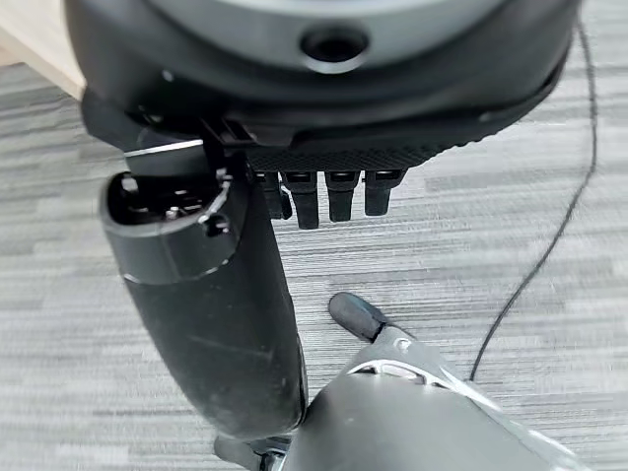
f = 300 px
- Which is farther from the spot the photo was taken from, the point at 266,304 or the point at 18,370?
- the point at 18,370
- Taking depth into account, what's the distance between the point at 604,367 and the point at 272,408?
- around 71.3cm
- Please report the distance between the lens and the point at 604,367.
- around 52.4cm
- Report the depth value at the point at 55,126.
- around 72.9cm
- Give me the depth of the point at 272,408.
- around 8.9cm
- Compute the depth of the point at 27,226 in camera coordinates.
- around 70.2cm
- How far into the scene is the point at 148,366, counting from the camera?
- around 61.0cm
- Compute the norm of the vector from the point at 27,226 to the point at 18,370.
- around 33.0cm
